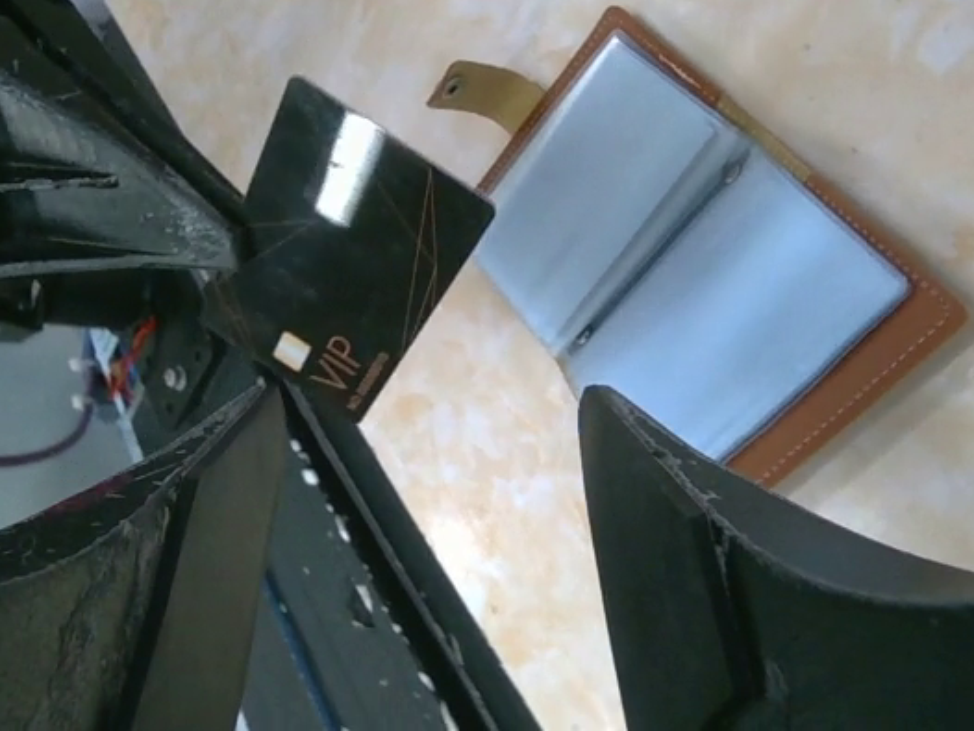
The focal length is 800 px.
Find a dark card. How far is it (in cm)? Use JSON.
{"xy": [367, 223], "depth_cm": 18.1}
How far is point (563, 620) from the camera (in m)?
0.276
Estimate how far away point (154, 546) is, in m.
0.080
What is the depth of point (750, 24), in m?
0.252
